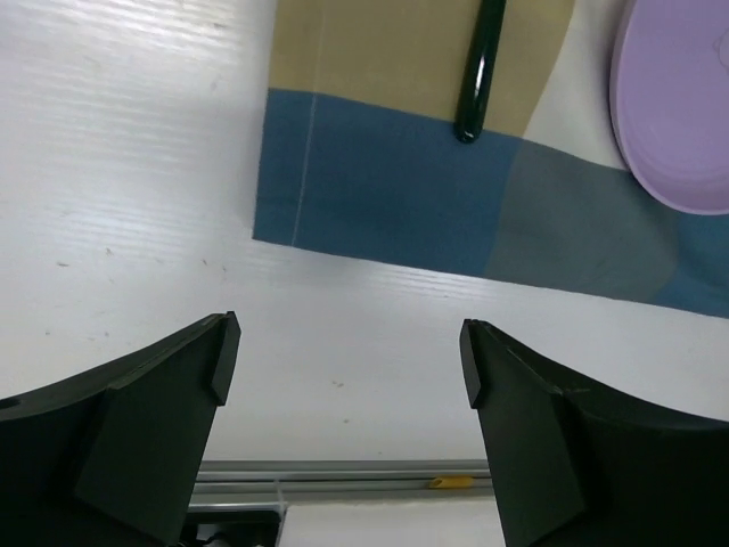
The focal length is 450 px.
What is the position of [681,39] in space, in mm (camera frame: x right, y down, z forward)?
(176, -132, 245)

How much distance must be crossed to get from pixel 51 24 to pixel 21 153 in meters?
0.063

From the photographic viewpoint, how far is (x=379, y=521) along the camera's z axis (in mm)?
420

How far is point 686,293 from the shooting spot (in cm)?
33.6

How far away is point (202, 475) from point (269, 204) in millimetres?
235

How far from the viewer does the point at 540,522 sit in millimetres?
89

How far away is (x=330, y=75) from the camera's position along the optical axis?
8.77 inches

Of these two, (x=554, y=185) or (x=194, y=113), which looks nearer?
(x=194, y=113)

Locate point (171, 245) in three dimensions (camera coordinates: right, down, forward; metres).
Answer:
(-0.110, -0.018, 0.254)

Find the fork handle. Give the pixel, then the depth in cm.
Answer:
[478,68], 23.0 cm

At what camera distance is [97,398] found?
0.080 metres

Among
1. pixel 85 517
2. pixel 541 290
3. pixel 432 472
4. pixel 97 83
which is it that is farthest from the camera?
pixel 432 472

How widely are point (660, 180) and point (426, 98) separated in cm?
16.0

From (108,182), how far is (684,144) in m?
0.338

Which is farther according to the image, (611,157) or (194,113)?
(611,157)

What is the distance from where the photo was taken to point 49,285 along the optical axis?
0.252m

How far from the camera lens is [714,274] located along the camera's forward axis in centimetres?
33.3

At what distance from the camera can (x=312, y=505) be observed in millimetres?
389
